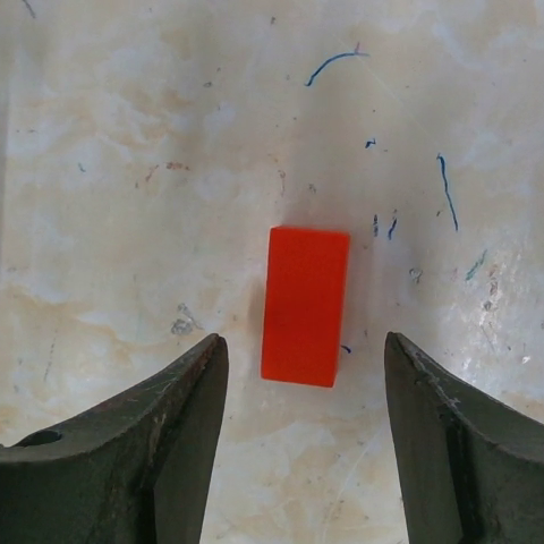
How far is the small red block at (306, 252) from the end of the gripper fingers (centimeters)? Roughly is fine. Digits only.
3
